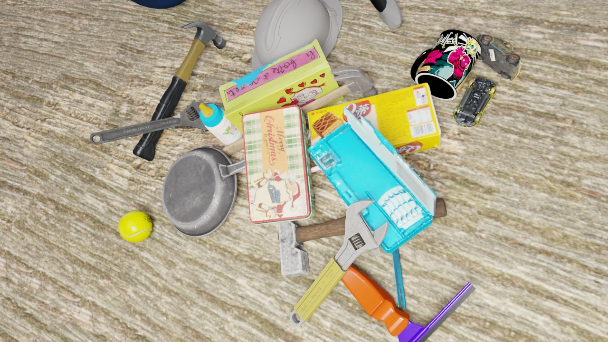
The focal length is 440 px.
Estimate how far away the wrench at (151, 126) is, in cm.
93.0
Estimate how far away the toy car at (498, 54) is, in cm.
80.1
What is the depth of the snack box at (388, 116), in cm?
81.6
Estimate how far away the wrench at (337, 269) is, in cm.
70.7
